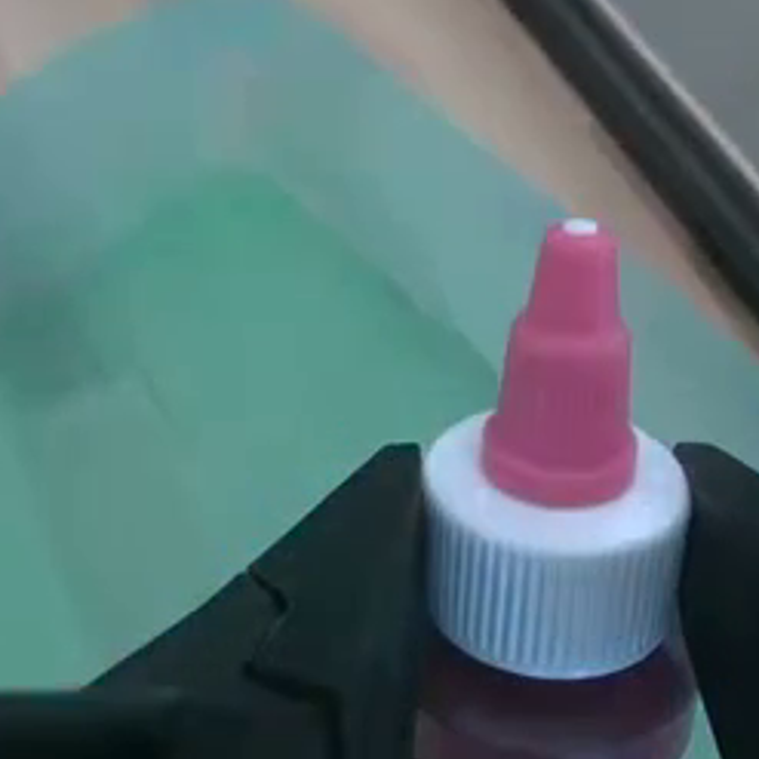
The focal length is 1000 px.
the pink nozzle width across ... 0.01 metres
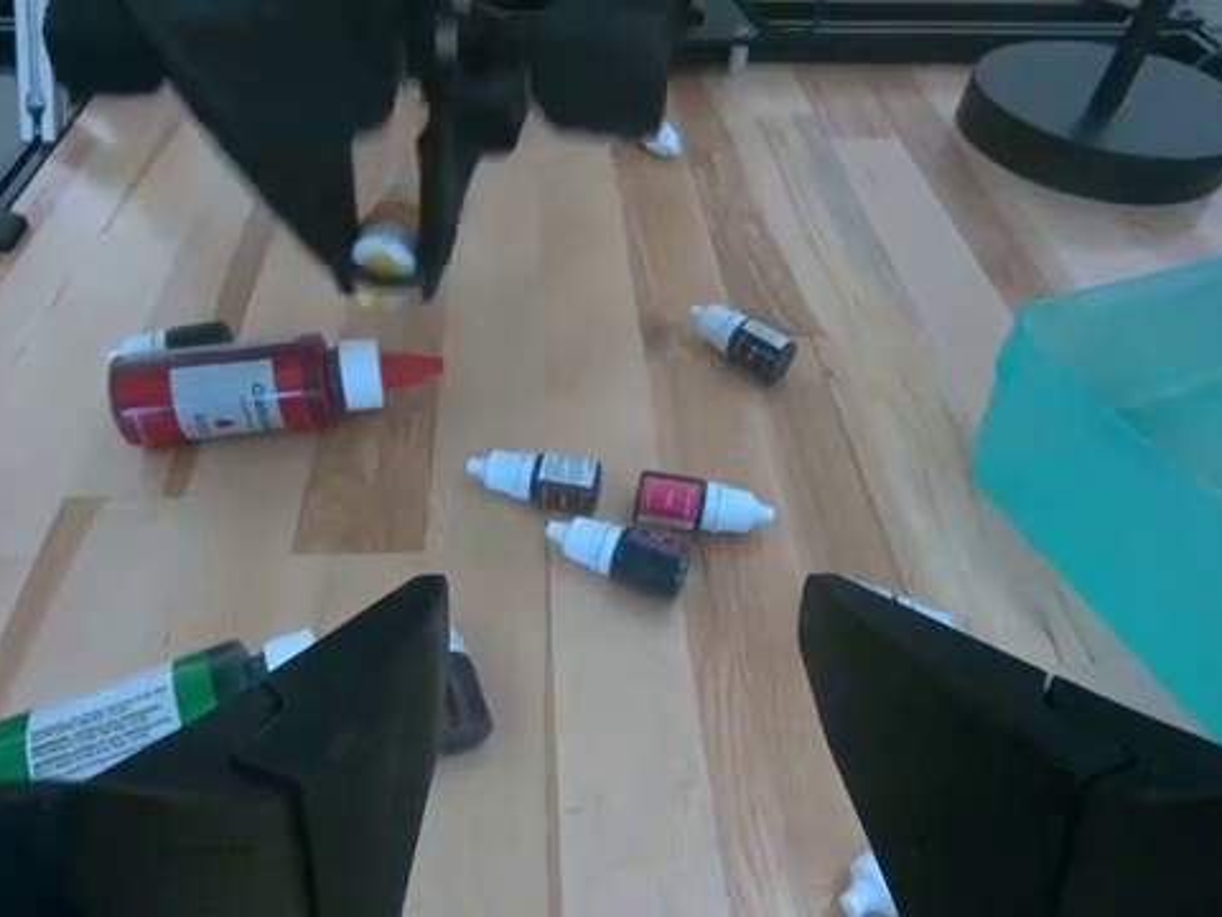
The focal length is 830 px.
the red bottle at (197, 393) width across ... 0.03 metres
